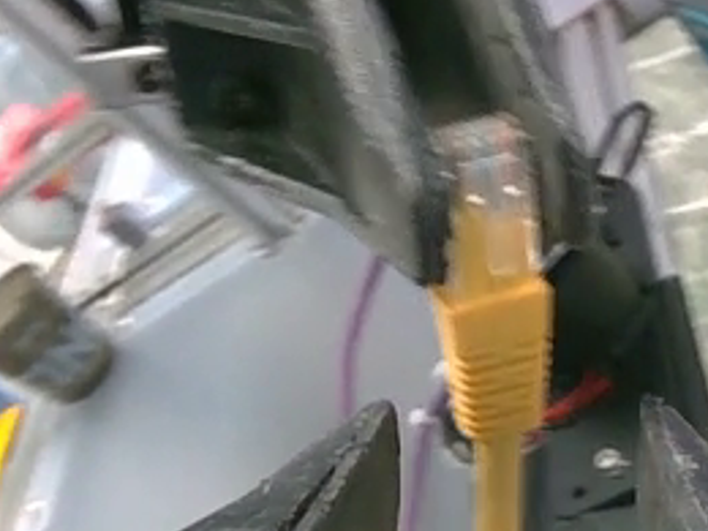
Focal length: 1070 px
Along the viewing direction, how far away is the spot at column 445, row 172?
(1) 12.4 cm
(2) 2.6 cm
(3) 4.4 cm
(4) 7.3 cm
(1) 12.4 cm
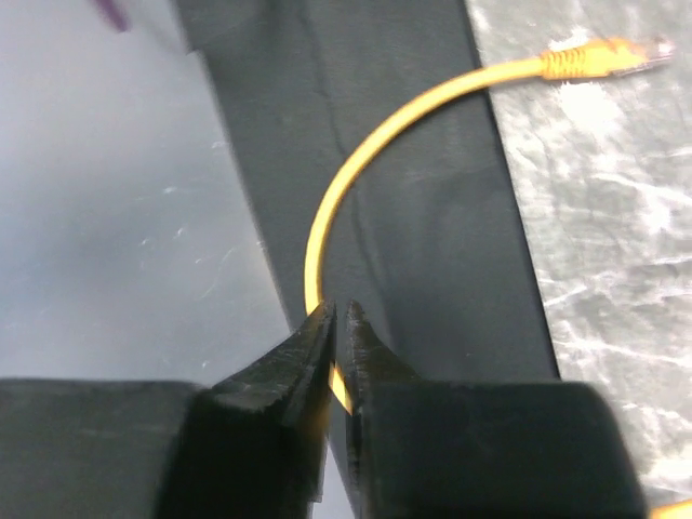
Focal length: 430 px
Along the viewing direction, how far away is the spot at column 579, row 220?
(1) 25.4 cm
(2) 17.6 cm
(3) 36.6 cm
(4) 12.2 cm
(2) 17.6 cm
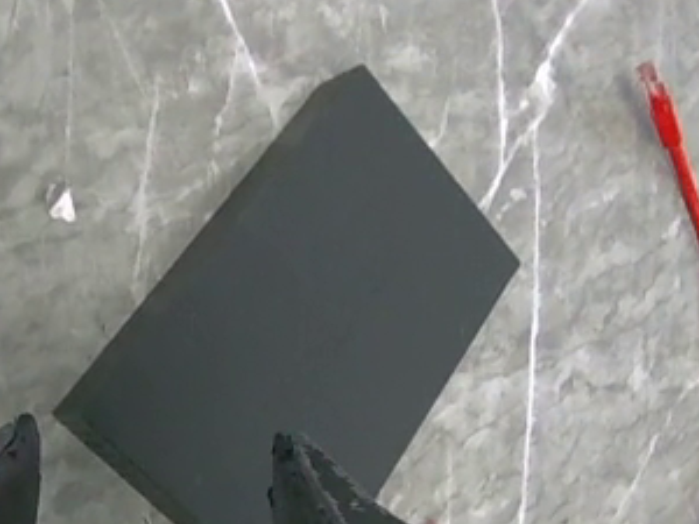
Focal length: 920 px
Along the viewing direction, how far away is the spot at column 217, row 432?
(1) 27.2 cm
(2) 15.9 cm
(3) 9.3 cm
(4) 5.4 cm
(1) 27.2 cm
